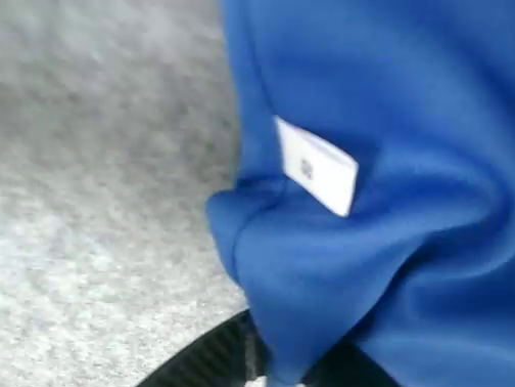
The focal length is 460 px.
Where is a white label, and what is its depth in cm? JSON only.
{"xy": [316, 166], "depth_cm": 8.7}
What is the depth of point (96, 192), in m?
0.106
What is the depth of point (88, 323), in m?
0.138
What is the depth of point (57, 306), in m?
0.133
